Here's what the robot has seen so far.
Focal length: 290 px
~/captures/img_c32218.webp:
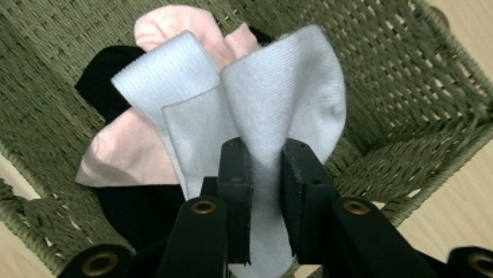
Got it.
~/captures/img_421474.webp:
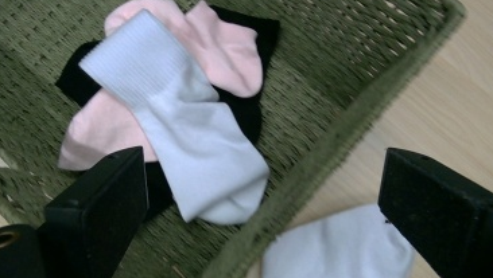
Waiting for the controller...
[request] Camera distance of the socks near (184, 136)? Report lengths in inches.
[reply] about 10 inches
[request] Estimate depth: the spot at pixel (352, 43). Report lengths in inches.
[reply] about 10 inches
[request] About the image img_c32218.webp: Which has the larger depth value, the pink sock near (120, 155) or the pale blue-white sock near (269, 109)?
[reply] the pink sock
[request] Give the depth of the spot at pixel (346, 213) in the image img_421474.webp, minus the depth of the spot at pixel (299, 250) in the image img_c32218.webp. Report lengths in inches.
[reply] 7 inches
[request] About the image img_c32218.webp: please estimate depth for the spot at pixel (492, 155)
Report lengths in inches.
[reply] about 13 inches
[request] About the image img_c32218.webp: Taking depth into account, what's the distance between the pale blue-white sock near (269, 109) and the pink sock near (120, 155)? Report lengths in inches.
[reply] about 7 inches
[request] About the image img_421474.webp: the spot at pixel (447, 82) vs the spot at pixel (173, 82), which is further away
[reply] the spot at pixel (447, 82)
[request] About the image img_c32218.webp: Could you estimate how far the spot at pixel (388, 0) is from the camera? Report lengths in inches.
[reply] about 8 inches
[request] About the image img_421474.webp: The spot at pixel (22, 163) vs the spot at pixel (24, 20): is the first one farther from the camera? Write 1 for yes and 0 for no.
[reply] 0
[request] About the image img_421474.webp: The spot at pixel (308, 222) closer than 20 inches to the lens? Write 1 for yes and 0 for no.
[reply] 1
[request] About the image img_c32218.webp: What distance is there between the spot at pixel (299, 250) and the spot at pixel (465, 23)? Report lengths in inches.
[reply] about 14 inches
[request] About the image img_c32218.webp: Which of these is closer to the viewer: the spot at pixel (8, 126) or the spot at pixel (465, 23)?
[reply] the spot at pixel (8, 126)
